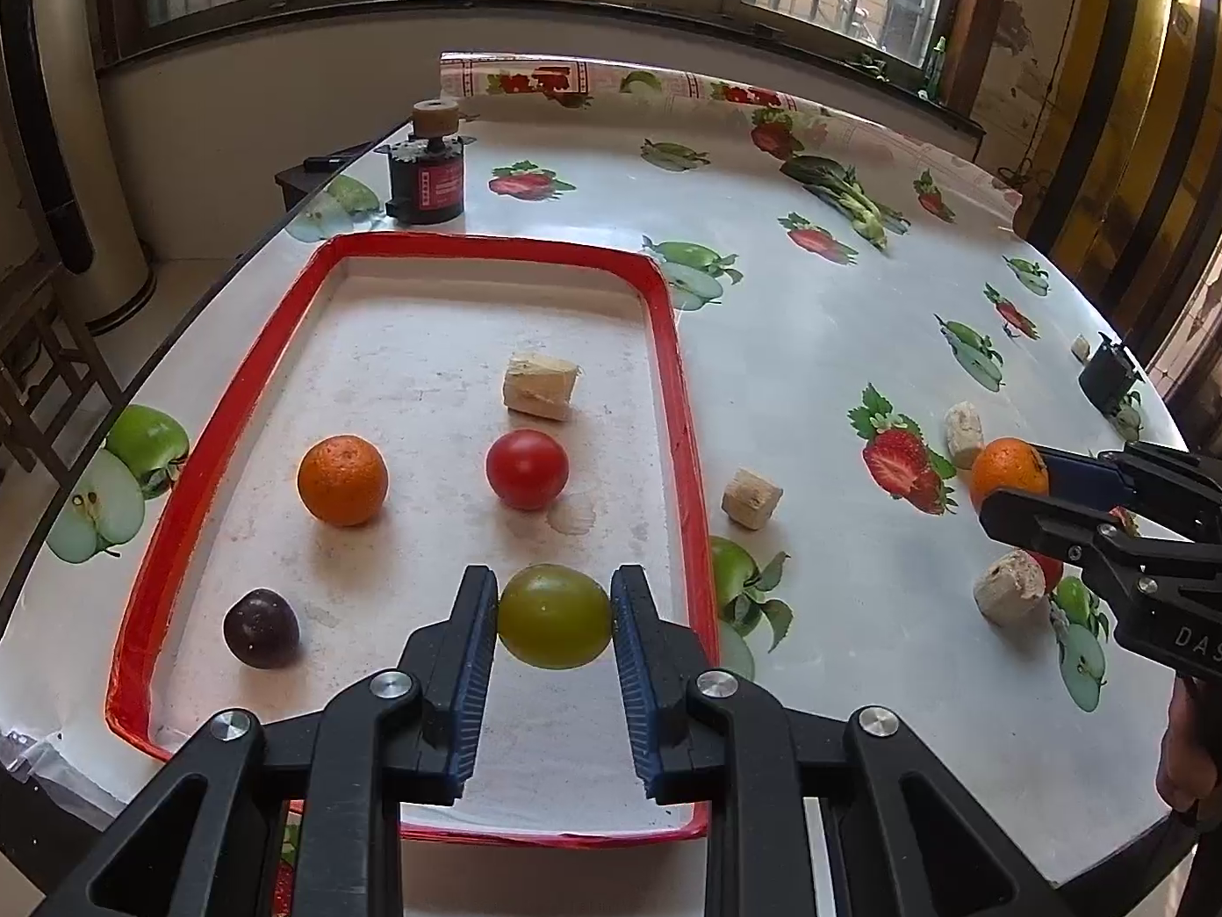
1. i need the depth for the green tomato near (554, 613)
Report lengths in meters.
The depth is 0.116 meters.
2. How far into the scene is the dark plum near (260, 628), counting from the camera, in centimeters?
The camera is 15.4 centimeters from the dark plum near (260, 628).
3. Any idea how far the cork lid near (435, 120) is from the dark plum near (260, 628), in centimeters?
My estimate is 33.0 centimeters.
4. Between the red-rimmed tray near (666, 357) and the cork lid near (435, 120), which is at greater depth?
The cork lid is deeper.
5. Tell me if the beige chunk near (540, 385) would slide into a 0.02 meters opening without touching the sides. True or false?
false
